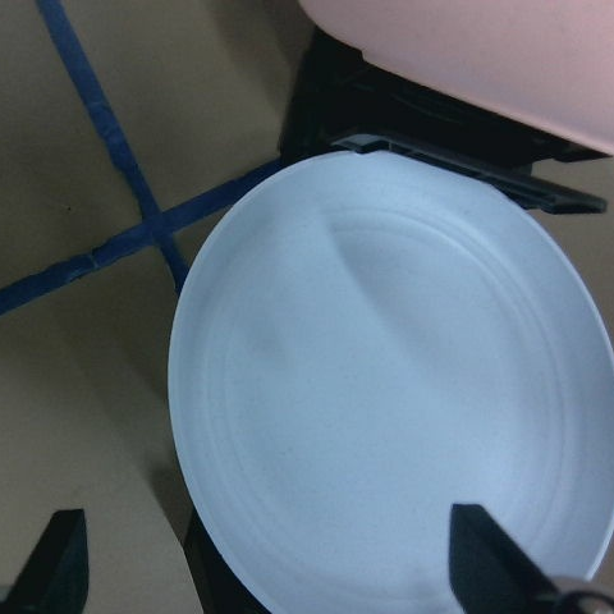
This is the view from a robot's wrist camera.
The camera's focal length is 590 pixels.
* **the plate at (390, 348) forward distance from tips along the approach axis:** 4.0 inches
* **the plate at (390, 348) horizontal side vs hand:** Right
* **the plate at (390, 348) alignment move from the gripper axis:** Right 2.5 inches / up 1.2 inches
